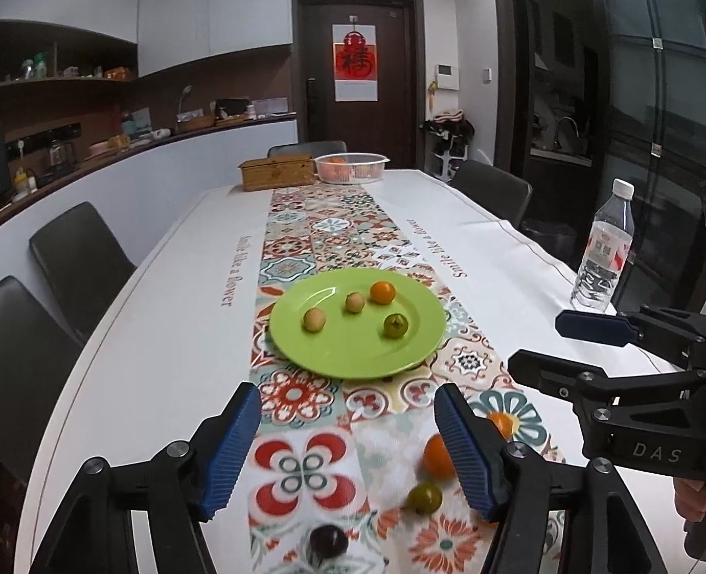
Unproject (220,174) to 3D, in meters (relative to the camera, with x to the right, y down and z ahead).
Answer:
(-0.840, -0.729, 1.790)

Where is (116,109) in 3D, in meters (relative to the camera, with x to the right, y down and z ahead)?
(-1.648, -1.293, 1.484)

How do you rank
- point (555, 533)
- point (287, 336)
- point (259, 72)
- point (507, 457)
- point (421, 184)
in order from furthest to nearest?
1. point (259, 72)
2. point (421, 184)
3. point (287, 336)
4. point (555, 533)
5. point (507, 457)

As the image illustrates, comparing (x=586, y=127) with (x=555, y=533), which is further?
(x=586, y=127)

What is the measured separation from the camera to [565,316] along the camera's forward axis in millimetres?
170

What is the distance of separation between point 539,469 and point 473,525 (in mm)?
184

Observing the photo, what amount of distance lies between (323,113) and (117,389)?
2340mm

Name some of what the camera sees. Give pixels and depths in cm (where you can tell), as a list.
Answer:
- water bottle (602,250)
- wooden box (277,174): 100.3 cm
- white basket (351,167): 99.4 cm
- small green fruit (424,497): 18.7 cm
- green plate (330,355): 33.9 cm
- dark plum (328,541): 16.3 cm

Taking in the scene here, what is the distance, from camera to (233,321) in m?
0.408

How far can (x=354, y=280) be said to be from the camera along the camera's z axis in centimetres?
45.9

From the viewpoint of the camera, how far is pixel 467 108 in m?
1.938

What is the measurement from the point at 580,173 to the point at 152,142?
3046 millimetres

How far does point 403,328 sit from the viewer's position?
35.7 cm

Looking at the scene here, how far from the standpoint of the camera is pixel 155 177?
148.5 cm

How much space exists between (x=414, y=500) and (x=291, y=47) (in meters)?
2.205

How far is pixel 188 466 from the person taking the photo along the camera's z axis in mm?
67

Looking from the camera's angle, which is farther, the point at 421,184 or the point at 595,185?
the point at 595,185

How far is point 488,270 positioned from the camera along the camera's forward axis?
20.11 inches
